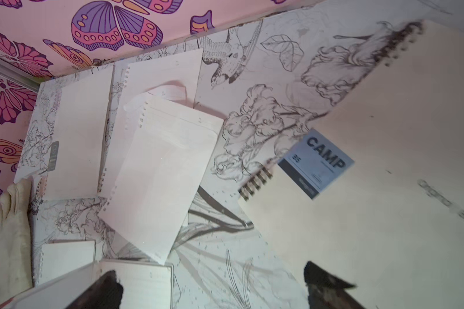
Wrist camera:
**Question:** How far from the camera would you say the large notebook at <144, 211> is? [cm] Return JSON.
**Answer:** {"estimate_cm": 31.3}

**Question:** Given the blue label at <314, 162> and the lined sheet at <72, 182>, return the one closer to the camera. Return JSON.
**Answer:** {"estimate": "blue label"}

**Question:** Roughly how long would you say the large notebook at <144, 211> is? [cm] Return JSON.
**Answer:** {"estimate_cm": 21.8}

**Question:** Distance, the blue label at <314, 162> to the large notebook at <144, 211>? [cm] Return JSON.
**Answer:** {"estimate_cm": 25.1}

